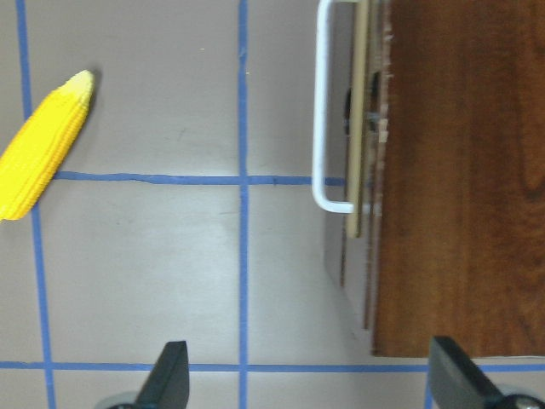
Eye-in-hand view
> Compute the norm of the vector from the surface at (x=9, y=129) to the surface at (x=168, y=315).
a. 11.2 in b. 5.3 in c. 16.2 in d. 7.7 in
a
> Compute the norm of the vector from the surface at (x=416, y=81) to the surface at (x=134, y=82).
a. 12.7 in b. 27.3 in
a
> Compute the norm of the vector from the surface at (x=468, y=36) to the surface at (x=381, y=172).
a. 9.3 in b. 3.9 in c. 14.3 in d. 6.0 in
b
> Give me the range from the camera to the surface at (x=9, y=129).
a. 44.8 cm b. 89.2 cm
a
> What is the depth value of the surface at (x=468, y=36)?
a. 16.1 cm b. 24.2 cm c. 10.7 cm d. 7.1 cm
b
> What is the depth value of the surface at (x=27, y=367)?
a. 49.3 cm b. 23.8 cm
a
